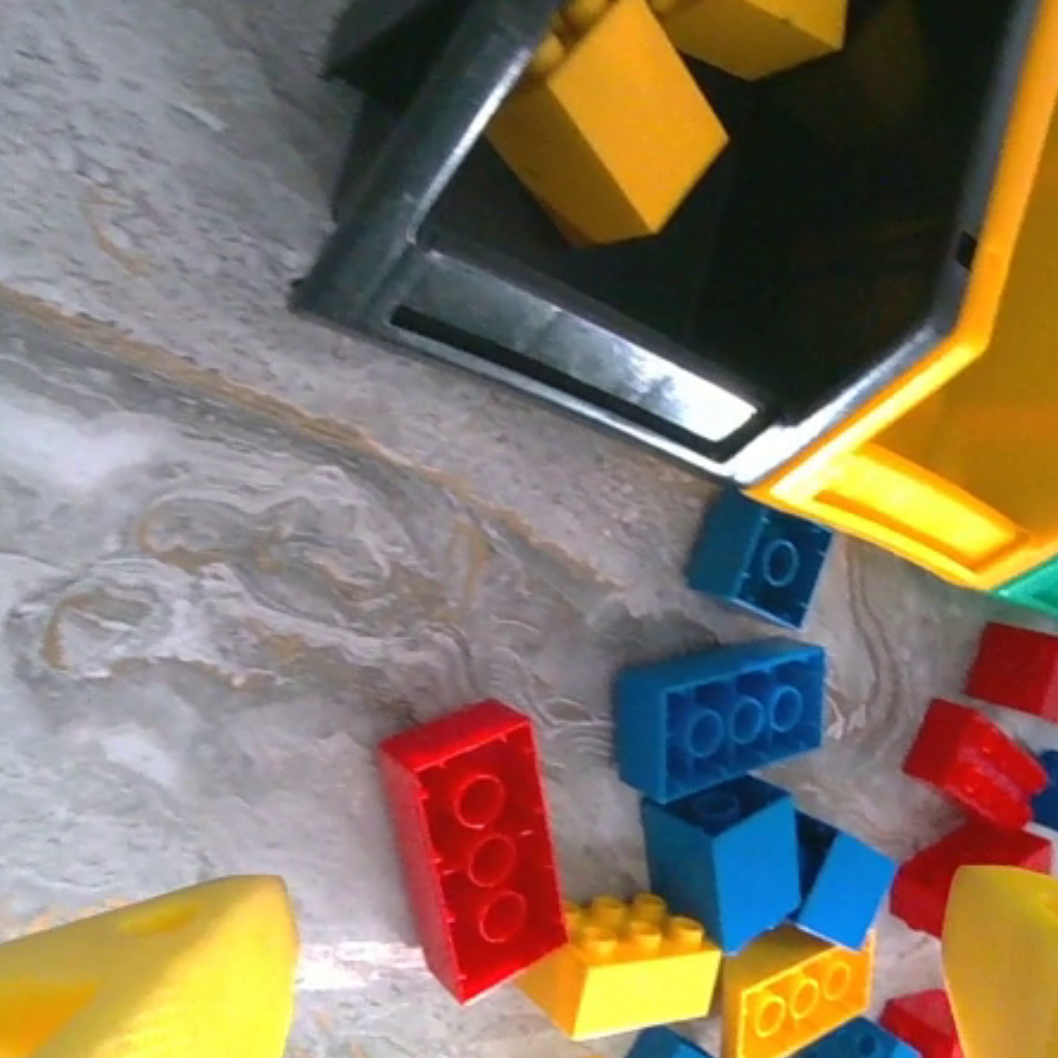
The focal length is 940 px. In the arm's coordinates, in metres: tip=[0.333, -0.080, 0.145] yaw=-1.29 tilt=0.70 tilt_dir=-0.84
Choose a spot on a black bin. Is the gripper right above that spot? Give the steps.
Black bin: at (543, 310)
Where the gripper would land: (236, 660)
Offset right in the image ≈ 0.051 m
Offset up in the image ≈ 0.071 m
Image right, in the arm's axes = (cos(yaw), sin(yaw)) = (cos(-1.29), sin(-1.29)) = (0.277, -0.961)
Image up, in the arm's axes = (-sin(yaw), cos(yaw)) = (0.961, 0.277)
Move = offset right × image right + offset up × image up = 0.051 × (0.277, -0.961) + 0.071 × (0.961, 0.277) = (0.082, -0.029) m
Target = tip + move = (0.333, -0.080) + (0.082, -0.029) = (0.415, -0.109) m
Length of the move = √(0.082² + (-0.029)²) = 0.087 m
Lined up (within 0.02 m)? 0.087 ≥ 0.02, so no
